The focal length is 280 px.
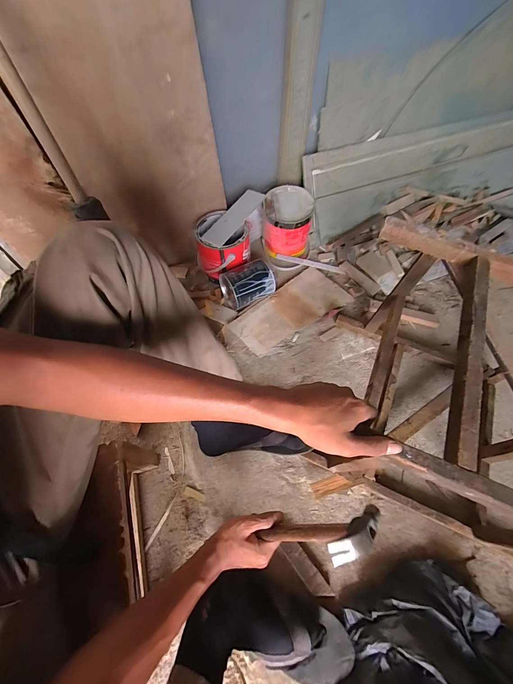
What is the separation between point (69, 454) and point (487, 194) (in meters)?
1.437

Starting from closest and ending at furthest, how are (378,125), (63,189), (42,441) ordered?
1. (42,441)
2. (63,189)
3. (378,125)

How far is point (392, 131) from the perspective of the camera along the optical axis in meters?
0.891

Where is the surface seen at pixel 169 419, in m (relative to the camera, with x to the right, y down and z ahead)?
(-0.090, 0.081, 0.296)

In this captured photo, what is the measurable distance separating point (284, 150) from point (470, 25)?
556 mm

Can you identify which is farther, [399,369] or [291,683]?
[399,369]

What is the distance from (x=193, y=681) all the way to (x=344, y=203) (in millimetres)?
1090

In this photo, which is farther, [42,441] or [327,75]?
[327,75]

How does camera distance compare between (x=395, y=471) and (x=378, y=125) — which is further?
(x=378, y=125)

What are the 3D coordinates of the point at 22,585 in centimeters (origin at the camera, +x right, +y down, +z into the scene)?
(-25.9, 27.0, 31.5)

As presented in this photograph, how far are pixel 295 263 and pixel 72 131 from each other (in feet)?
2.077

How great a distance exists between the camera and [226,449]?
1.991 feet

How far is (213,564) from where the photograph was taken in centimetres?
41.1

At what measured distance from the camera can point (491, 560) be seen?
55.5 cm

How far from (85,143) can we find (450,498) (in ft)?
3.614

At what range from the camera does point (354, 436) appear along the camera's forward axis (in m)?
0.307

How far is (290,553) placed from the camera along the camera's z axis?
0.543 m

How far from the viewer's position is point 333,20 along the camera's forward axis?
2.196 ft

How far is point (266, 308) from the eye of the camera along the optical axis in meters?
0.821

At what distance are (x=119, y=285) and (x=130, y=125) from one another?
53.4cm

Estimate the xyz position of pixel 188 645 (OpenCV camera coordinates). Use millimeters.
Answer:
(-99, 442, 415)

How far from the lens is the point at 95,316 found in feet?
1.057

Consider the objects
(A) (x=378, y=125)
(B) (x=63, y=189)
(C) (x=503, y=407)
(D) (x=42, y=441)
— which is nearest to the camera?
(D) (x=42, y=441)
